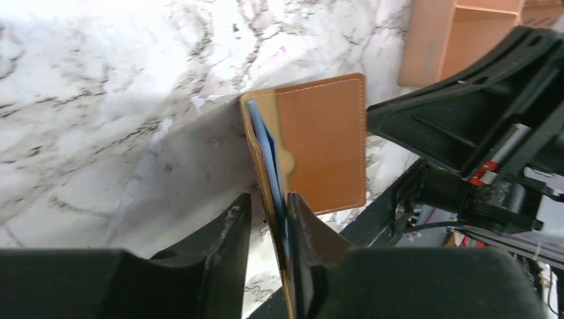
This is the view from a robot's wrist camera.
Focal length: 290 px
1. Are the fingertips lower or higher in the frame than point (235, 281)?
higher
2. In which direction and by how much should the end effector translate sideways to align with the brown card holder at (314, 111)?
right: 2.6 cm
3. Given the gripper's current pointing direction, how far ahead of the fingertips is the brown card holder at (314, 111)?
5.9 cm
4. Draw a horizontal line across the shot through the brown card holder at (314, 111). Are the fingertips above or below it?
below
